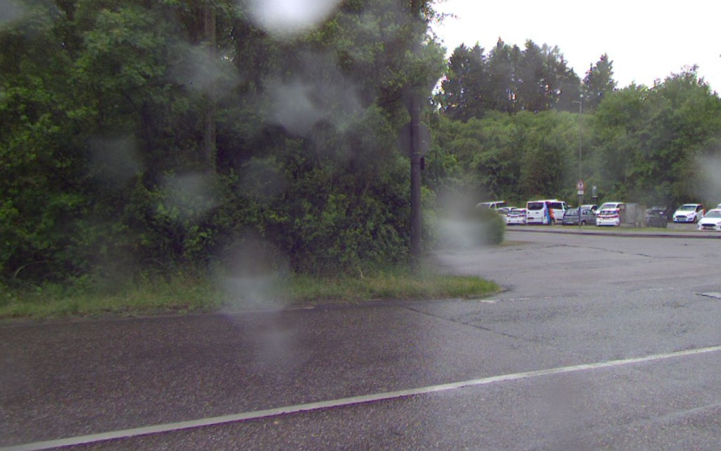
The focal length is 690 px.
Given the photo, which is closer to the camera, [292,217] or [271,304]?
[271,304]

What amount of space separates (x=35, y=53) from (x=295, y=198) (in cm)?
476

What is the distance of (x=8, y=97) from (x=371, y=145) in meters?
5.51

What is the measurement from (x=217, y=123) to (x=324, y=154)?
231 centimetres

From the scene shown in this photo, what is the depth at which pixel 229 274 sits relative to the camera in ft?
33.4

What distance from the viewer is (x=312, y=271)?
10.9 m

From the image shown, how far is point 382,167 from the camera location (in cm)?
1244

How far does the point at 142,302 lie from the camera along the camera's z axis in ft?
28.8

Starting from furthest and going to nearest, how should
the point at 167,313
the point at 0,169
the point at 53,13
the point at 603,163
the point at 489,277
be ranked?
the point at 603,163 > the point at 489,277 > the point at 53,13 > the point at 0,169 > the point at 167,313

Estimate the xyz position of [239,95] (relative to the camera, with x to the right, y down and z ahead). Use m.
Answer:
(-2.14, -2.22, 12.36)

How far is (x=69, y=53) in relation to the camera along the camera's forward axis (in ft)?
34.5

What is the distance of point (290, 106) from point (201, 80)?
5.31 feet

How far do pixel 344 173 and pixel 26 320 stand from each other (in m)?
5.29

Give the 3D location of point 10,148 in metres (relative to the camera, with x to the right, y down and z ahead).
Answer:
(-4.41, -0.94, 8.91)

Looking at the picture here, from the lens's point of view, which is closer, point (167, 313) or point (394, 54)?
point (167, 313)

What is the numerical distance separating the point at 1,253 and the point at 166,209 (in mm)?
2140

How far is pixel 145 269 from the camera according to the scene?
10.2m

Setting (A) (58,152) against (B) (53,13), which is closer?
(A) (58,152)

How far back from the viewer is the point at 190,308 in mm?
8925

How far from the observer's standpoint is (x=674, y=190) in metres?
60.0

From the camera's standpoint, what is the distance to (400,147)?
11802 millimetres

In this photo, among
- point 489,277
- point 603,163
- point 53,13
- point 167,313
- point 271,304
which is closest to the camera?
point 167,313

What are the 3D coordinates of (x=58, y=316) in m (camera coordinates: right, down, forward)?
(-3.48, 1.00, 8.20)
